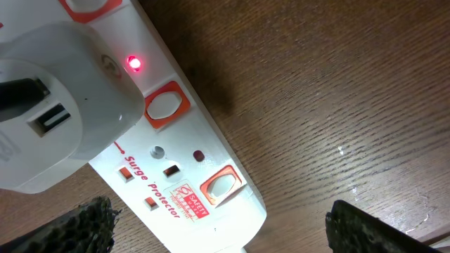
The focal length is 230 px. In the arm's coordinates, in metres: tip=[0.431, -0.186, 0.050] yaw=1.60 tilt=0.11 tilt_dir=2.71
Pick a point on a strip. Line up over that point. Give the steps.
Strip: at (190, 175)
Where the gripper would land: (220, 170)
Offset right in the picture ~ -0.016 m
Offset up in the picture ~ -0.002 m
Picture right, in the arm's axes = (cos(yaw), sin(yaw)) = (cos(1.60), sin(1.60)) = (-0.029, 1.000)
Picture up, in the arm's axes = (-sin(yaw), cos(yaw)) = (-1.000, -0.029)
Move = offset right * picture right + offset up * picture up = -0.016 * (-0.029, 1.000) + (-0.002) * (-1.000, -0.029) = (0.002, -0.016) m
New position = tip + move = (0.431, -0.186) + (0.002, -0.016) = (0.433, -0.202) m
Length of the move = sqrt(0.002**2 + (-0.016)**2) = 0.016 m
Lined up before moving (within 0.02 m)? 0.016 < 0.02, so yes
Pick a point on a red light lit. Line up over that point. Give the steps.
Red light lit: at (132, 63)
Where the gripper would land: (220, 170)
Offset right in the picture ~ -0.039 m
Offset up in the picture ~ 0.056 m
Picture right, in the arm's axes = (cos(yaw), sin(yaw)) = (cos(1.60), sin(1.60)) = (-0.029, 1.000)
Picture up, in the arm's axes = (-sin(yaw), cos(yaw)) = (-1.000, -0.029)
Move = offset right * picture right + offset up * picture up = -0.039 * (-0.029, 1.000) + 0.056 * (-1.000, -0.029) = (-0.055, -0.041) m
New position = tip + move = (0.431, -0.186) + (-0.055, -0.041) = (0.376, -0.227) m
Length of the move = sqrt((-0.055)**2 + (-0.041)**2) = 0.069 m
Lined up before moving (within 0.02 m)? 0.069 >= 0.02, so no
